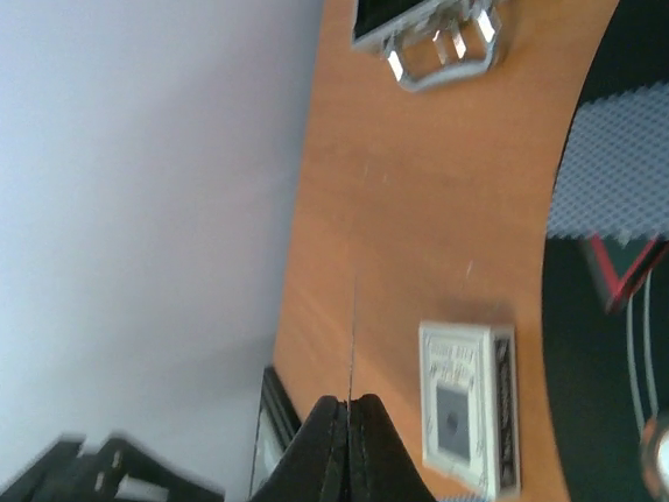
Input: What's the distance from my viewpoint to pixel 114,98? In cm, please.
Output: 52.0 centimetres.
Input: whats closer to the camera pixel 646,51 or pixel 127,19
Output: Pixel 646,51.
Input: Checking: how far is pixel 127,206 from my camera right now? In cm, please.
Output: 56.2 centimetres.
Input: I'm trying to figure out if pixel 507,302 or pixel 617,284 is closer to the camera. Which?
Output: Pixel 617,284.
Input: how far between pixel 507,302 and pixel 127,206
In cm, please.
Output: 47.5 centimetres.
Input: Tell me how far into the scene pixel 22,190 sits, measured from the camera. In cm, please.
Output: 51.8 centimetres.
